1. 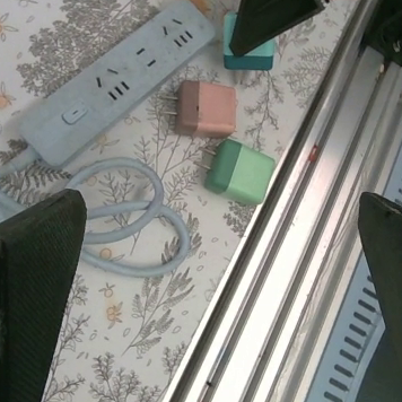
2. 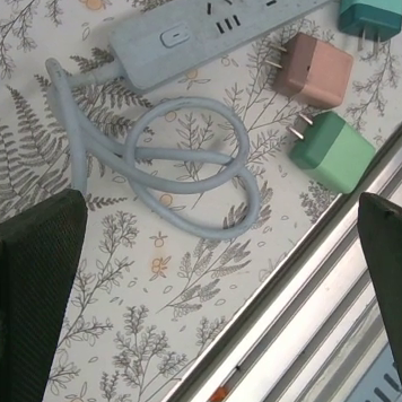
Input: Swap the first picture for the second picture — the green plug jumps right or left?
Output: right
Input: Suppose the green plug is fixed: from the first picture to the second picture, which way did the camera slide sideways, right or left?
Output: left
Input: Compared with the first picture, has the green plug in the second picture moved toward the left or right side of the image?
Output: right
